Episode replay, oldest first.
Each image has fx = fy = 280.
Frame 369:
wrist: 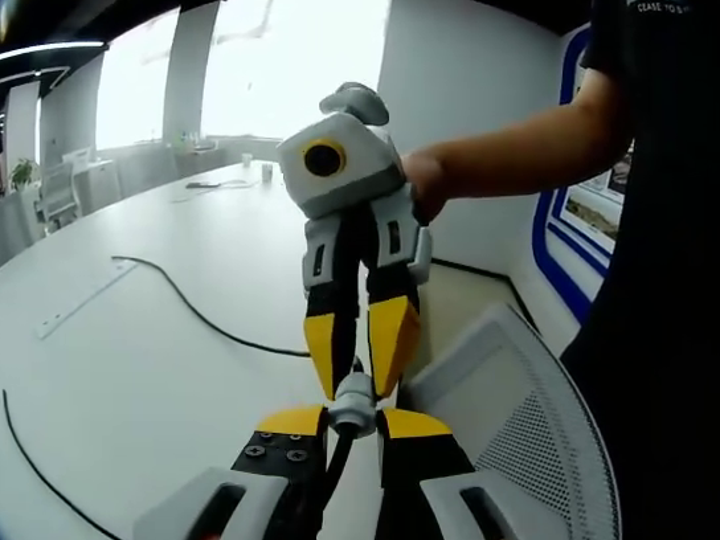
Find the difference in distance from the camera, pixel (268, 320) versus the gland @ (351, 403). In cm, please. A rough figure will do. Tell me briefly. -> That's about 31 centimetres.
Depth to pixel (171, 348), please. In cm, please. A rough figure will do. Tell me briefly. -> I'd estimate 32 centimetres.
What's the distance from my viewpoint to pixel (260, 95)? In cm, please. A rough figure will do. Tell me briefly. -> I'd say 230 centimetres.
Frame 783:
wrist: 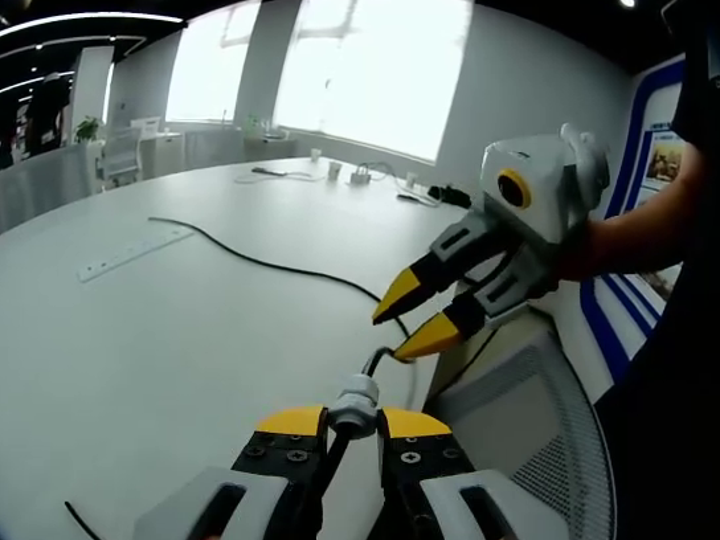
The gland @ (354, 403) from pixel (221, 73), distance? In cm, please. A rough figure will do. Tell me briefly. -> 430 centimetres or so.
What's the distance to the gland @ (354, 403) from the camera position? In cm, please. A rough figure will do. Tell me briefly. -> The depth is 10 centimetres.
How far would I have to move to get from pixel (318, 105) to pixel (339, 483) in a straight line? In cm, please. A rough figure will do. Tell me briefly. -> My estimate is 310 centimetres.
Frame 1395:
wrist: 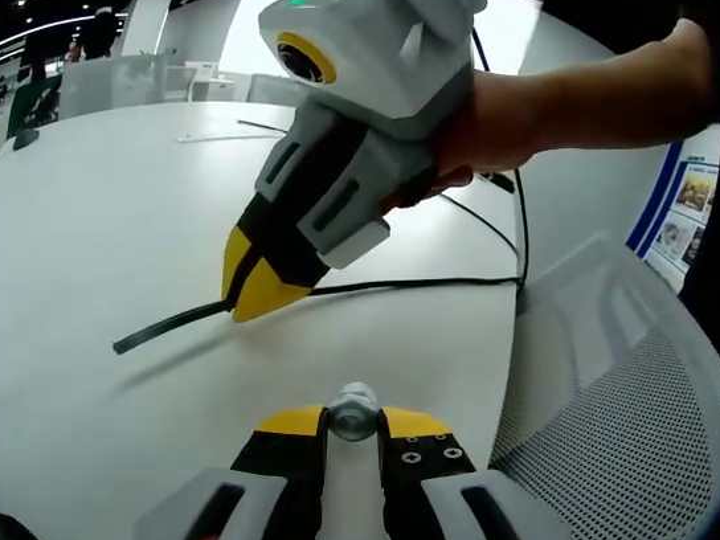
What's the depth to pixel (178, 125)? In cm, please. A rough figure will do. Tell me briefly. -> It's 48 centimetres away.
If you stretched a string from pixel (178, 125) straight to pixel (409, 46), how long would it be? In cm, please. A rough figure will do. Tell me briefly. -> About 65 centimetres, straight-line.
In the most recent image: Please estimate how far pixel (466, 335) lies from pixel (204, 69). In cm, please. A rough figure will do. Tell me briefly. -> I get 389 centimetres.
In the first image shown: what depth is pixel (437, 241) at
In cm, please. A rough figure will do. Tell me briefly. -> Around 252 centimetres.
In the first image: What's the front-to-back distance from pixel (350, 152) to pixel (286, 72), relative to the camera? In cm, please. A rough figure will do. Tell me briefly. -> Approximately 200 centimetres.
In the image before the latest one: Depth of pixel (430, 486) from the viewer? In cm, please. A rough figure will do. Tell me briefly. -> 5 centimetres, roughly.
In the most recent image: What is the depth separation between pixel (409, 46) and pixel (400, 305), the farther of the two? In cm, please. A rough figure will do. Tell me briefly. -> Around 16 centimetres, I think.
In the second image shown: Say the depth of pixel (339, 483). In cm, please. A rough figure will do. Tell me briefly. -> Estimated at 21 centimetres.
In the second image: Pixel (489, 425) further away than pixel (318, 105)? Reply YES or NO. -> NO
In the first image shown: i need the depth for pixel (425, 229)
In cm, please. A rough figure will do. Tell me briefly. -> Approximately 17 centimetres.
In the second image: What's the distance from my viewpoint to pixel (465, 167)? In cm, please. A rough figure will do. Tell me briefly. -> It's about 221 centimetres away.
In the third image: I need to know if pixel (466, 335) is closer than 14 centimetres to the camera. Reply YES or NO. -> NO
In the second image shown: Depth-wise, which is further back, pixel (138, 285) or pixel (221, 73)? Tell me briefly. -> Probably pixel (221, 73).
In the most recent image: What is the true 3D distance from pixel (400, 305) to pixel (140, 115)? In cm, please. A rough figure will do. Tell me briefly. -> approx 82 centimetres
